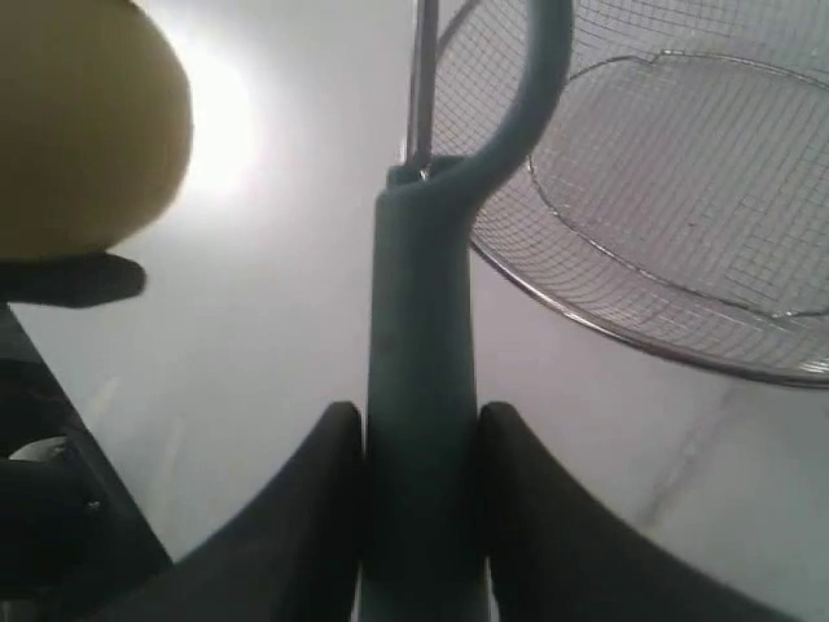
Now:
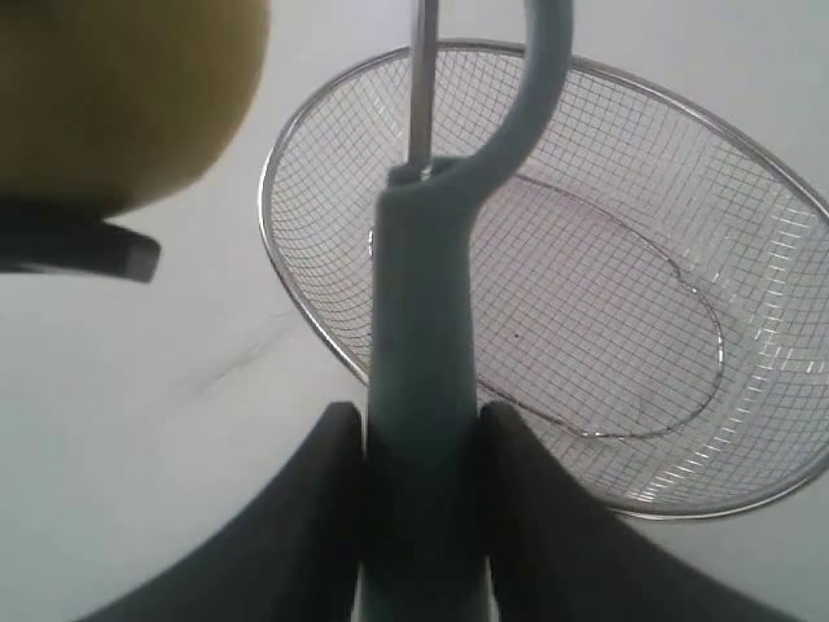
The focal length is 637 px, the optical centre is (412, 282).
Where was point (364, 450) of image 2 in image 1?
on the gripper
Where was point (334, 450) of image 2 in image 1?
on the gripper
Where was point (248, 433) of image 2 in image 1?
hidden
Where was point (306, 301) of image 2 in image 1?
hidden
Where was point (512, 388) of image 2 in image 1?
[688, 276]
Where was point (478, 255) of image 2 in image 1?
[646, 147]
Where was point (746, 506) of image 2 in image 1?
out of view
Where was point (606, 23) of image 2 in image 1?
out of view
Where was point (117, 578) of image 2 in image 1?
hidden
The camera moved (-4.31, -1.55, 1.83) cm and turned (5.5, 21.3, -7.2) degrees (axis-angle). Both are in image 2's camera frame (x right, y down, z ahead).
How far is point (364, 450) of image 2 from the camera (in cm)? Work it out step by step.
In image 1: it moves with the camera, so can't triangulate
Depth ~ 10.4 cm
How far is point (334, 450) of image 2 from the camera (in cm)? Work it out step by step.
In image 1: it moves with the camera, so can't triangulate
Depth ~ 9.5 cm
